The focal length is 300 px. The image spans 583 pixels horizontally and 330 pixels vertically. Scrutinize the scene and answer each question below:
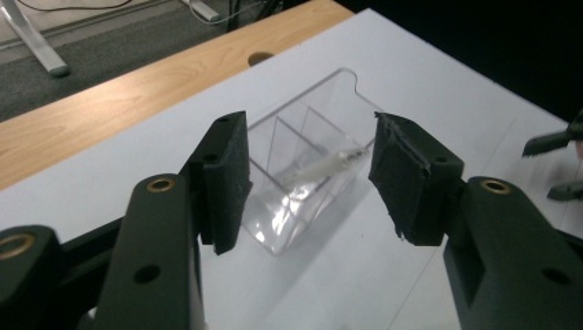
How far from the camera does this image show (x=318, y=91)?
0.792ft

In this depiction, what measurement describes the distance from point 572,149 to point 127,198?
553 mm

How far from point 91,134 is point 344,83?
0.266m

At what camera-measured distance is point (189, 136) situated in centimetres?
30.8

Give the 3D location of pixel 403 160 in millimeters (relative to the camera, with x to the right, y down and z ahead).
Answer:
(35, -2, 94)

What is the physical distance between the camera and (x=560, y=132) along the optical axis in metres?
0.312

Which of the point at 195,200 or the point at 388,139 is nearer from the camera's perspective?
the point at 195,200

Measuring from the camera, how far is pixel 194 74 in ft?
1.289

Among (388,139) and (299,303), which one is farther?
(299,303)

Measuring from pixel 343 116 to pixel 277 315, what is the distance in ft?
0.584

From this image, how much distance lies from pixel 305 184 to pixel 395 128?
85 millimetres

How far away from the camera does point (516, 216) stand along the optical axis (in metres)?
0.067

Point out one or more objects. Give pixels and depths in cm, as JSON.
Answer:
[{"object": "slanting pen", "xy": [329, 165], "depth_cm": 18.9}]

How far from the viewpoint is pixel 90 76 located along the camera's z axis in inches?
45.88

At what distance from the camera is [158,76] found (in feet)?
1.248

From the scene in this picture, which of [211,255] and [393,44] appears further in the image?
[393,44]

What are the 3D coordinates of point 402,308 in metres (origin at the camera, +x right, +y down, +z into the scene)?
(0.091, 0.118, 0.244)

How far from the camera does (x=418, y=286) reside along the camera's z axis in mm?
258
